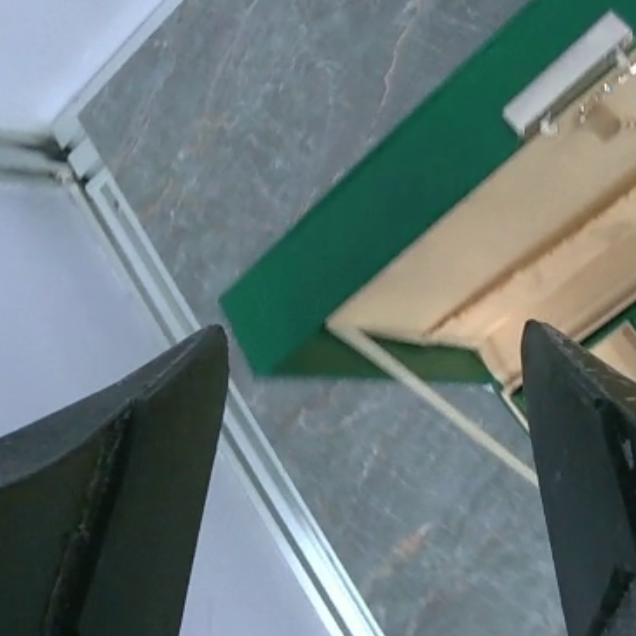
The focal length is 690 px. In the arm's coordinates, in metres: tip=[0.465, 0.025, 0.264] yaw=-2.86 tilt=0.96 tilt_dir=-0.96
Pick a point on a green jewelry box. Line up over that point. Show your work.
Green jewelry box: pixel (408, 277)
Spot straight below the gripper: (532, 302)
Offset right in the image ≈ -0.026 m
Offset up in the image ≈ 0.013 m
Image right, in the arm's axes = (cos(yaw), sin(yaw)) = (cos(-2.86), sin(-2.86)) = (-0.961, -0.278)
Image up, in the arm's axes = (-sin(yaw), cos(yaw)) = (0.278, -0.961)
Move = offset right × image right + offset up × image up = -0.026 × (-0.961, -0.278) + 0.013 × (0.278, -0.961) = (0.029, -0.005) m
New position = tip + move = (0.465, 0.025) + (0.029, -0.005) = (0.494, 0.020) m
Distance to move = √(0.029² + (-0.005)²) = 0.029 m
Lined up to begin with (within 0.02 m)? 0.029 ≥ 0.02, so no
